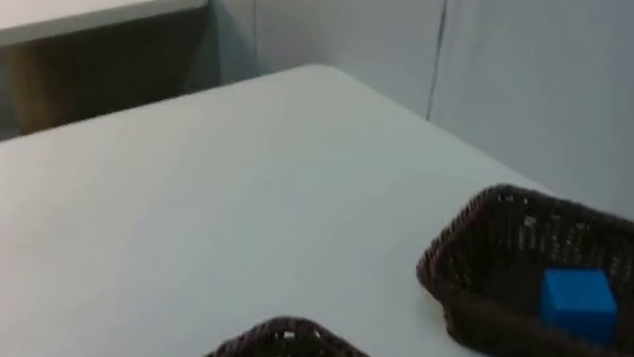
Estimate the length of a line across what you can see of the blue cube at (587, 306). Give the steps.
True size ≈ 5.9 cm
Edge pixels: (540, 305), (616, 308)
Apparent size = √((616 − 540)² + (308 − 305)²) = 76 px
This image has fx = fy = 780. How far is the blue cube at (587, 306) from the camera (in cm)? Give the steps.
Distance = focal length × true size / apparent size = 780 × 5.9 / 76 = 60.6 cm
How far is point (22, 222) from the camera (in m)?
0.76
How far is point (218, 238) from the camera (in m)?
0.77
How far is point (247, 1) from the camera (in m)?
1.22
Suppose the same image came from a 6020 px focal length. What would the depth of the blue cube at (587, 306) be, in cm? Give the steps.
Distance = focal length × true size / apparent size = 6020 × 5.9 / 76 = 467.3 cm
